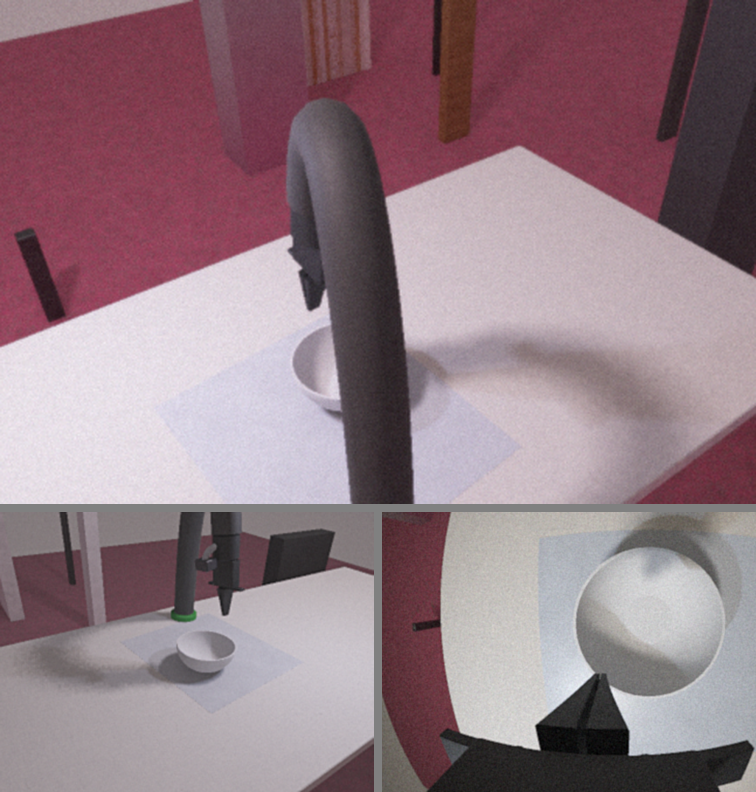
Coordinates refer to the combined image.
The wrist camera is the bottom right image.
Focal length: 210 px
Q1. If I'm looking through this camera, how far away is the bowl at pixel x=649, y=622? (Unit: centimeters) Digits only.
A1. 24.1

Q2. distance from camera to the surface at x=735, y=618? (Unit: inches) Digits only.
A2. 8.0

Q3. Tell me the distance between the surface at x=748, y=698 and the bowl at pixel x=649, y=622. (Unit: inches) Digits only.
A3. 7.8

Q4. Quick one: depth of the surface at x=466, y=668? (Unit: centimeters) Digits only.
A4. 38.1

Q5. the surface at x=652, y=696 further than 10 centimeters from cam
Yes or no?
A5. yes

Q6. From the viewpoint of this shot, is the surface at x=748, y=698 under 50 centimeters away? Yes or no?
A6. yes

